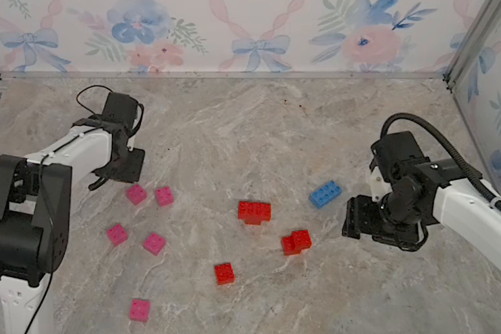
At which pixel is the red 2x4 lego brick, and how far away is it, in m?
(250, 212), 0.951 m
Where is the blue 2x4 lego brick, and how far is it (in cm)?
(325, 194), 99.3 cm
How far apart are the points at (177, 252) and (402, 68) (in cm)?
77.0
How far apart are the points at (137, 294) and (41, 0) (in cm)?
67.4
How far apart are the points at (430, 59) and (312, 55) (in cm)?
30.7
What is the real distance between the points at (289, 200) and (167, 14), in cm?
50.6
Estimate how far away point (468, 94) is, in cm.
122.3
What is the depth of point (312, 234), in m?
0.961
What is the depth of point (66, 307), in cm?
87.0
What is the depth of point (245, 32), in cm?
117.4
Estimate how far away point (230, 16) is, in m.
1.136
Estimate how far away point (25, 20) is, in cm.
113.7
